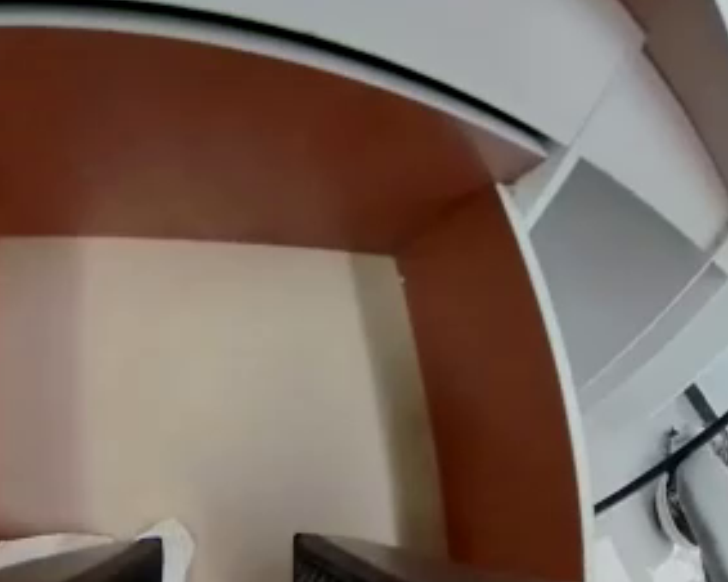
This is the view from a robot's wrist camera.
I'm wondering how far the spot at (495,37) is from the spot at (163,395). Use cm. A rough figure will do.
Around 22 cm, point to point.

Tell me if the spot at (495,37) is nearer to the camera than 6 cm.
no

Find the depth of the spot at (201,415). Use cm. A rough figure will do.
Somewhere near 19 cm.

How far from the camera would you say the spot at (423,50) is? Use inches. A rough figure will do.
It's about 6 in away.

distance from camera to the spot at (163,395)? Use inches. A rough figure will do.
Somewhere near 7 in.

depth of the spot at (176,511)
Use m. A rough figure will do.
Somewhere near 0.16 m.

